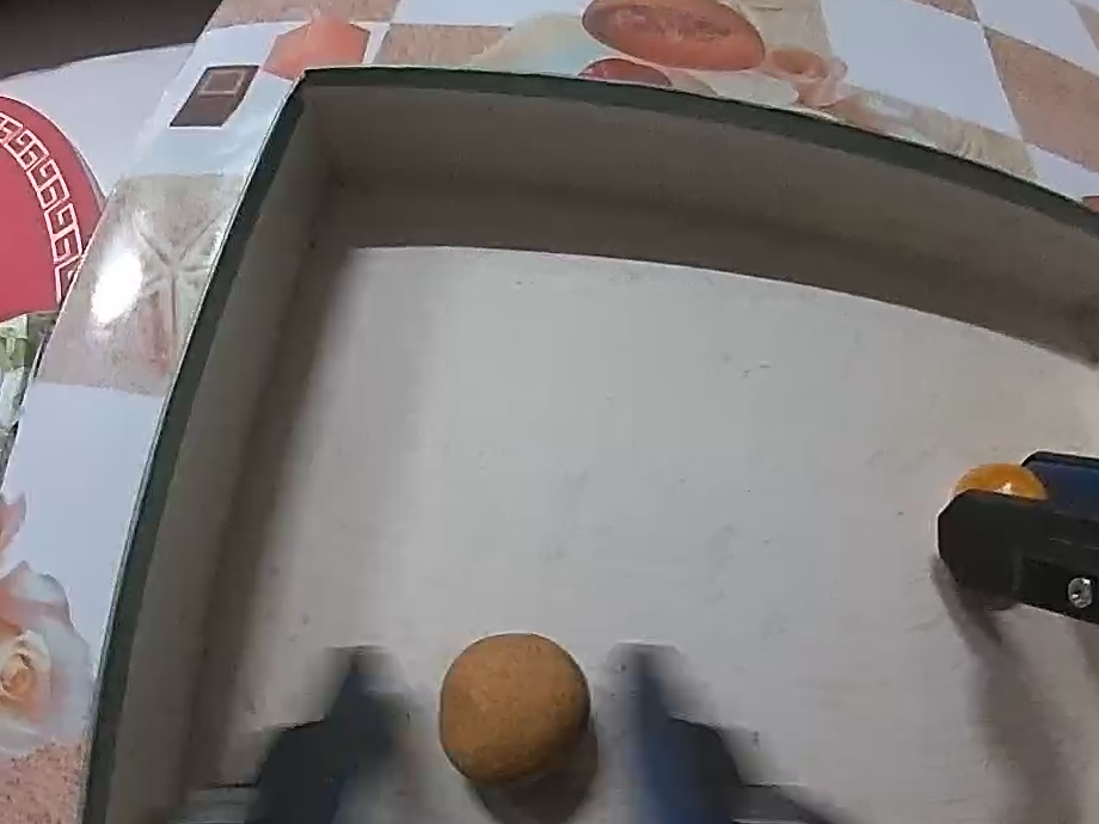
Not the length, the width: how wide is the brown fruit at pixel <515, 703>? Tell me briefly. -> Approximately 23 millimetres.
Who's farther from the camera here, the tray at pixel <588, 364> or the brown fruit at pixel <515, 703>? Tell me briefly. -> The tray is the more distant one.
